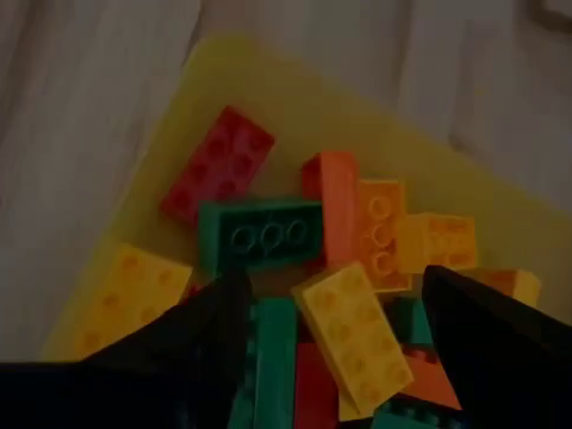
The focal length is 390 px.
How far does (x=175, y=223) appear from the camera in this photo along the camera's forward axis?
0.683 ft

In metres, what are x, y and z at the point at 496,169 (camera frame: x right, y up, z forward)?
(0.158, 0.034, 0.281)

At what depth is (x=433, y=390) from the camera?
0.664 feet

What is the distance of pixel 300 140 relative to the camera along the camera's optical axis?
0.237m

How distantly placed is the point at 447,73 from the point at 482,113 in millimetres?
41

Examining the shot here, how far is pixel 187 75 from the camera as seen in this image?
222 millimetres

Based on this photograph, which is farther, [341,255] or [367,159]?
[367,159]

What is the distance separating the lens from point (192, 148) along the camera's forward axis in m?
0.217

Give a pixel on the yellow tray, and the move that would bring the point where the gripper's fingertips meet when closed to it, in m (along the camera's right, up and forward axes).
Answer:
(495, 179), offset (0.140, 0.046, 0.171)

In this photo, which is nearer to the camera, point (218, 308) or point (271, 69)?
point (218, 308)

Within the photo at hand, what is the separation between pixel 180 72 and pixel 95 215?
3.60 inches

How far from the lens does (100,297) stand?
153 millimetres

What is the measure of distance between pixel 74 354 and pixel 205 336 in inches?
4.12

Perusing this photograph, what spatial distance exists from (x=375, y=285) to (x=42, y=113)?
192 mm

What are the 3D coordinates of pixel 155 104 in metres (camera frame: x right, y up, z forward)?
(-0.071, 0.060, 0.215)

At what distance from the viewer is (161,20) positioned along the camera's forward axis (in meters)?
0.222

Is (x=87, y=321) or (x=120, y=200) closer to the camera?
(x=87, y=321)

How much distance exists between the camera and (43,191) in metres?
0.194
